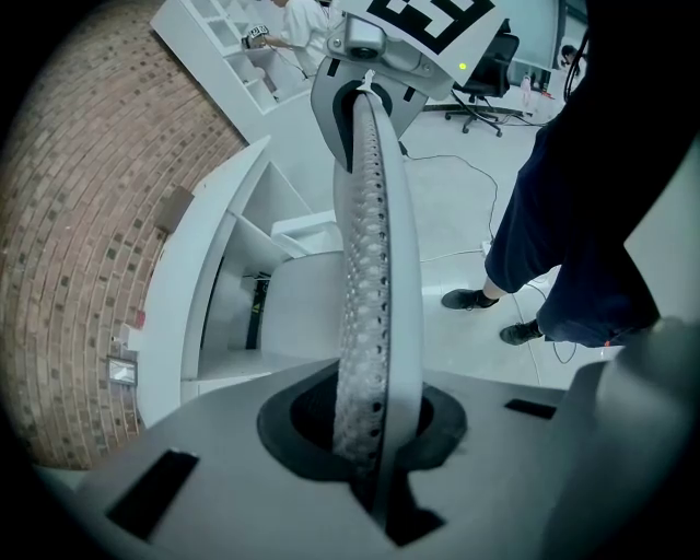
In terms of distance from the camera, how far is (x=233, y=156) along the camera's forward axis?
1.765ft

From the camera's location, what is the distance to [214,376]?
35.1 cm

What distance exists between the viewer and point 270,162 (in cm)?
55.6

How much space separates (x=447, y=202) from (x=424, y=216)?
0.192 m

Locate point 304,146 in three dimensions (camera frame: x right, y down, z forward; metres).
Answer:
(-0.339, -0.955, 0.981)

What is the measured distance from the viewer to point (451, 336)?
2.287ft

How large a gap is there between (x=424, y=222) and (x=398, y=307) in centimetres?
103.1

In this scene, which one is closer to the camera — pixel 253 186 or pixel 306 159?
pixel 253 186

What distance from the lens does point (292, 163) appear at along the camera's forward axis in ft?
3.679

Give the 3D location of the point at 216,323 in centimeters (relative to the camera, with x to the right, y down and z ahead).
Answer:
(-70.0, 23.5, 69.5)

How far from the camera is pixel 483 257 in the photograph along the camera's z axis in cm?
75.0

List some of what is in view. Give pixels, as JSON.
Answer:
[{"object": "backrest", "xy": [365, 275]}]

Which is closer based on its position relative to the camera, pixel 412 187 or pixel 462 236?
pixel 462 236

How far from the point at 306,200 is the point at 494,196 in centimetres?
144.3

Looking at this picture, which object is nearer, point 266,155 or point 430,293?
point 266,155

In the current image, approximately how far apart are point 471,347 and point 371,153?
895mm

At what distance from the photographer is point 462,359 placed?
0.645m

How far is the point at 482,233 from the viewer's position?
31.22 inches
